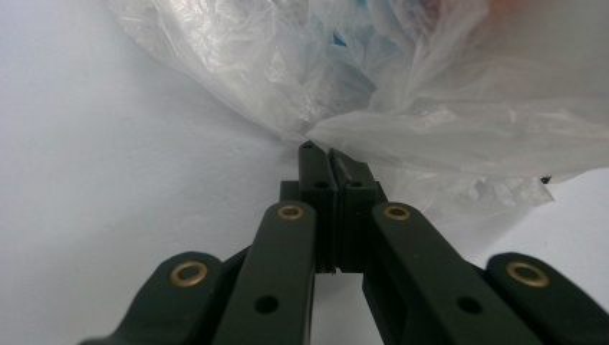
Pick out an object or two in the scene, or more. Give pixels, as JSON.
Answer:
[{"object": "crinkled film", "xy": [402, 137]}]

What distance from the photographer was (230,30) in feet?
0.40

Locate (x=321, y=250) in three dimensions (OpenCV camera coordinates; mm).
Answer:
(5, 22, 87)

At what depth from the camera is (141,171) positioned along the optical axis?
0.352 ft

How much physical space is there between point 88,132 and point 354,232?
0.313 ft

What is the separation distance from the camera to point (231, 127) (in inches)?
4.40

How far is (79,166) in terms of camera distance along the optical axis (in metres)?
0.10

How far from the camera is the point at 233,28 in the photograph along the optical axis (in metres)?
0.12

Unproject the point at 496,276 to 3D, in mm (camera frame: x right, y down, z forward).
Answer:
(36, 20, 58)

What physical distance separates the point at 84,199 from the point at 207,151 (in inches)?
1.62

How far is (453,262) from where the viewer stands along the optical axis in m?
0.06

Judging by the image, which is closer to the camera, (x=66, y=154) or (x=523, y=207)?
(x=66, y=154)

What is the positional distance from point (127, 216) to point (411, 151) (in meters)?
0.10

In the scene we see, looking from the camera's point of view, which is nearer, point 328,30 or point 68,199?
point 68,199

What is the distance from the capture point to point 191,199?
0.11 metres

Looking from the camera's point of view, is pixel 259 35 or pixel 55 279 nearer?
pixel 55 279

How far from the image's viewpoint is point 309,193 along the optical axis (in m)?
0.08

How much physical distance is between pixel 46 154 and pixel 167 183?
0.04 metres
